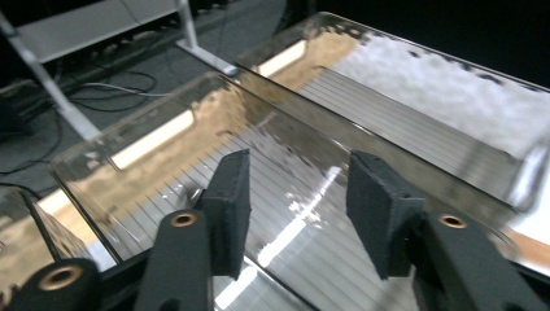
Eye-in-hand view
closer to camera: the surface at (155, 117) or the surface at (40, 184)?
The surface at (155, 117)
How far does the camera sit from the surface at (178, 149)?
28.1 cm
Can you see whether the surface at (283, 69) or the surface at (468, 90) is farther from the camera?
The surface at (283, 69)
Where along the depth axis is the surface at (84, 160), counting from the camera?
21.6 cm
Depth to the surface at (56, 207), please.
20.9 cm
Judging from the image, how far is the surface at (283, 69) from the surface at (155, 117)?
17.4 cm
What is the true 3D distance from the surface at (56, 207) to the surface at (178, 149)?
10.8 cm
